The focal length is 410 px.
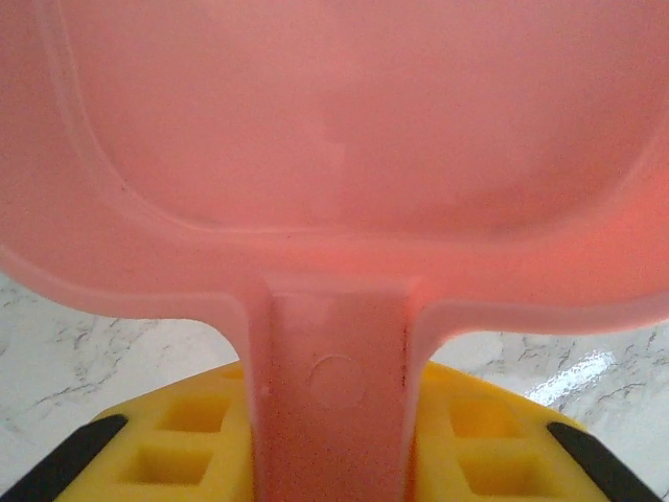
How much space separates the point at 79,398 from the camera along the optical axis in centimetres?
21.7

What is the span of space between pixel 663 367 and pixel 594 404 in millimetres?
47

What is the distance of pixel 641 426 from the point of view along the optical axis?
0.231 m

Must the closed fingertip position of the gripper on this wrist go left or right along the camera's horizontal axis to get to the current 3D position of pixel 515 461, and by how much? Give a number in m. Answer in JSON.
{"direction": "right", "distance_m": 0.026}

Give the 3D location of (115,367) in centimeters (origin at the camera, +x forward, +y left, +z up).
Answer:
(22.0, 11.8, -6.4)

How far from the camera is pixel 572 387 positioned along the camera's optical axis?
0.760ft

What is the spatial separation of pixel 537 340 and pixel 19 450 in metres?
0.288

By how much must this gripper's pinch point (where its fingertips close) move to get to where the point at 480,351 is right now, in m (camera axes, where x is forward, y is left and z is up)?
(0.136, -0.082, -0.028)

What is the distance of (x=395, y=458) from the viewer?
0.202ft

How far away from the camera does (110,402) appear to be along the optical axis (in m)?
0.218

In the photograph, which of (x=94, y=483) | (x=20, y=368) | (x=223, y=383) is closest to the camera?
(x=94, y=483)

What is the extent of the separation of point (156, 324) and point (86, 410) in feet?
0.188

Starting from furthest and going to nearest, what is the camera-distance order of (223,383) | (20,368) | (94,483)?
(20,368)
(223,383)
(94,483)

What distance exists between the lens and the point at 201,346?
22.3cm

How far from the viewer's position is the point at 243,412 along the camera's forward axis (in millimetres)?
72

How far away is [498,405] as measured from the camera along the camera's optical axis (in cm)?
7.2

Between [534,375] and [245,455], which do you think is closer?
[245,455]

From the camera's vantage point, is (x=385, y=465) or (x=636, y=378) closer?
(x=385, y=465)

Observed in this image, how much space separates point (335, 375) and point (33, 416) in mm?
229

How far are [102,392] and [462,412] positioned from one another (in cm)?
21.2

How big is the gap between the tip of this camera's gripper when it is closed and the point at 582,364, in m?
0.202

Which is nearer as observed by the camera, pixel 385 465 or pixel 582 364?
pixel 385 465

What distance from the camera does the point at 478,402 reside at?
0.238 ft

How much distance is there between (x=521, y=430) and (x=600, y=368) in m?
0.213

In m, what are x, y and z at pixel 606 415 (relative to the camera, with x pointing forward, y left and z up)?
(0.231, -0.156, -0.095)

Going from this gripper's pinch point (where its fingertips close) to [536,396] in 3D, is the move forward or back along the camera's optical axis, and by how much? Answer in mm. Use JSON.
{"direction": "forward", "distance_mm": 135}

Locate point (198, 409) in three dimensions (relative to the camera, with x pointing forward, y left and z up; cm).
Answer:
(7.4, 2.4, -2.9)
